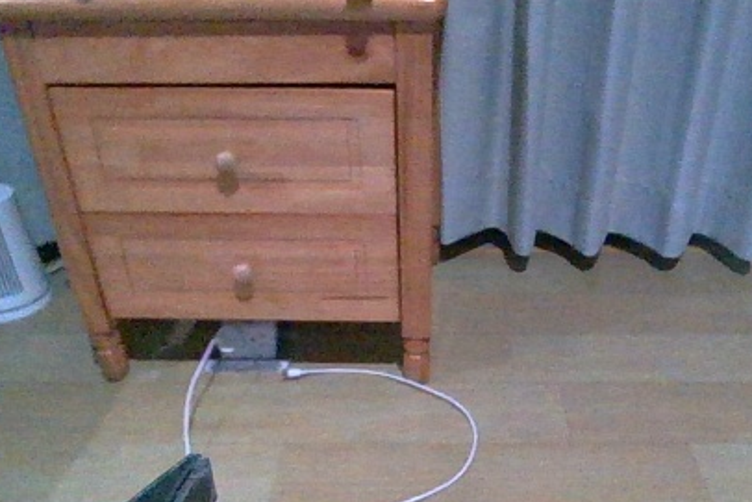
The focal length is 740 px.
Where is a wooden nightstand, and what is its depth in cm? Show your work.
Pixel: (236, 132)
Opposite edges: (39, 168), (438, 168)
Size in pixels = 438 − 39 = 399 px
Physical size ≈ 46.3 cm
Distance from the camera = focal length × physical size / size in pixels = 740 × 46.3 / 399 = 85.9 cm
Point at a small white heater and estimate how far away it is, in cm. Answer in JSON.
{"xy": [0, 280], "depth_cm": 115.5}
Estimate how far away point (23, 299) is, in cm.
119.0
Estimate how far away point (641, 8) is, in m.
1.049
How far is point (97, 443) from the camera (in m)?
0.931
